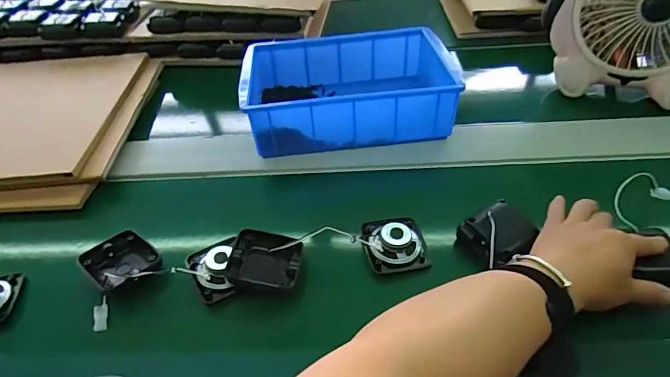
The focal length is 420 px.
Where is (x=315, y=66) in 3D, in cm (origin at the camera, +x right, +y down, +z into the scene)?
(-3.3, -20.5, 70.0)

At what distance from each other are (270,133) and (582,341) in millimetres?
410

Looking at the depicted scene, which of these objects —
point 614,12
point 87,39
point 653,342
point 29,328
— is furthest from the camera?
point 87,39

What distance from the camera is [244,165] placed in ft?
2.029

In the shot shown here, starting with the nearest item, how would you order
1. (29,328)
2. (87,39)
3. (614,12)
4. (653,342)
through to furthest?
1. (653,342)
2. (29,328)
3. (614,12)
4. (87,39)

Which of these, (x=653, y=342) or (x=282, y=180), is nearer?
(x=653, y=342)

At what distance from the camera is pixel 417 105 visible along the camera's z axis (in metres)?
0.549

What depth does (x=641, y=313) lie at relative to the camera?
1.176 ft

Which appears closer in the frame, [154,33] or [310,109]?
[310,109]

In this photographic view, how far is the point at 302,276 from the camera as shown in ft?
1.434

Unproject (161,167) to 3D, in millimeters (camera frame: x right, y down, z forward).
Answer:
(-248, -30, 593)

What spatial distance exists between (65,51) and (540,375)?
999mm

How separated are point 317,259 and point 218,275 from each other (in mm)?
104

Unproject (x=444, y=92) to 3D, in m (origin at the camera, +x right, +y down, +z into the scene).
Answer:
(0.142, -0.124, 0.538)

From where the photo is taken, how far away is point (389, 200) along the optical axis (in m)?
0.740

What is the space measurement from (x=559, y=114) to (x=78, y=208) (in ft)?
2.440

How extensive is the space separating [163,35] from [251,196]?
37.8 cm

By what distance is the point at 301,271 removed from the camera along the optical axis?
43.7 cm

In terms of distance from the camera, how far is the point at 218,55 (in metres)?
0.780

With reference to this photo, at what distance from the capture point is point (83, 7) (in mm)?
828

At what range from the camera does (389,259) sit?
443mm

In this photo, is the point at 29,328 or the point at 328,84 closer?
the point at 29,328

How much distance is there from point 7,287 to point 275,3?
753mm
